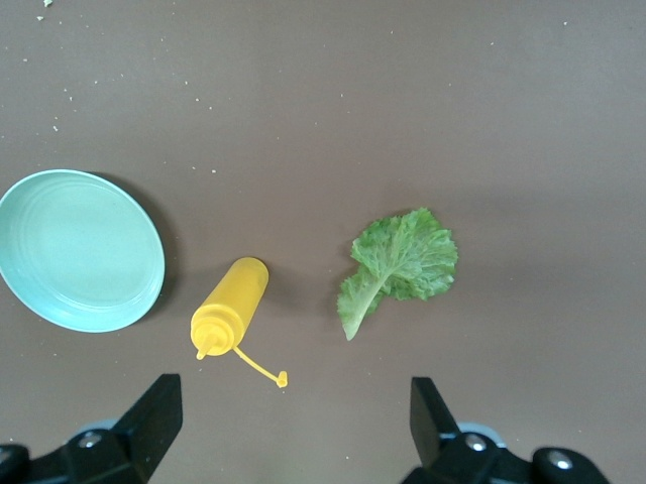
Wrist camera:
[request] is the point at (339, 74) closer than 30 inches to the camera
Write 1 for yes and 0 for no.
[reply] 1
[request] How far off is the point at (470, 275) from whoever took this picture (inches)? Say it as you would aloud.
[reply] nineteen inches
[request] camera to the point at (178, 415) distance pls
Report lengths in inches. Say it as you would aloud.
[reply] six inches
[request] Which one is closer to the lens, the point at (429, 432) or the point at (297, 218), in this image?
[reply] the point at (429, 432)
